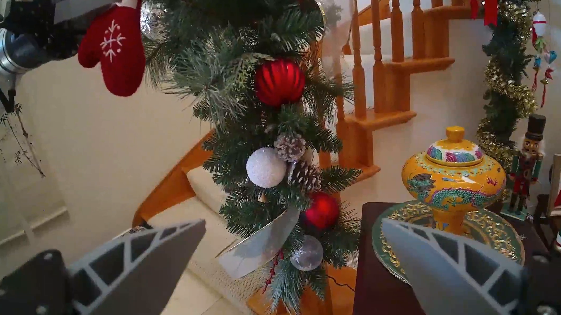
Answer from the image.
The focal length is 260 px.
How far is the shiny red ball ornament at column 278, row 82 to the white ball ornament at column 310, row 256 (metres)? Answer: 0.380 m.
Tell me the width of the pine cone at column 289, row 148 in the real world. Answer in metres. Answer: 0.048 m.
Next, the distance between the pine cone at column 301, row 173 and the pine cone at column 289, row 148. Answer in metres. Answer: 0.060 m.
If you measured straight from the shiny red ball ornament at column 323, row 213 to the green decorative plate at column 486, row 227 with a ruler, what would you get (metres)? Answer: 0.305 m.
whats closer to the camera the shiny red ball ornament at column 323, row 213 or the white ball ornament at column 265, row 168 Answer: The white ball ornament.
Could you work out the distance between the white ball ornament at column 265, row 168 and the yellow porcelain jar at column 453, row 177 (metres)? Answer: 0.275 m.
